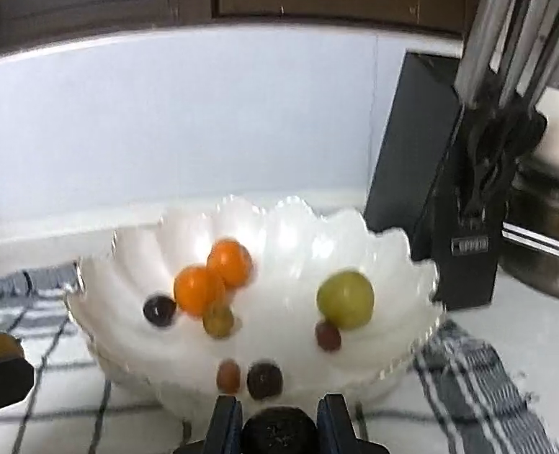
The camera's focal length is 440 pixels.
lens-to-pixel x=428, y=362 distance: 0.330 m
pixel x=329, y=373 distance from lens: 0.310 m
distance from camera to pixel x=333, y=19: 0.514 m
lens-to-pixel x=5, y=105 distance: 0.402 m
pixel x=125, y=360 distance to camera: 0.296 m
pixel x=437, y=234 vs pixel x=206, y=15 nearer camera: pixel x=437, y=234
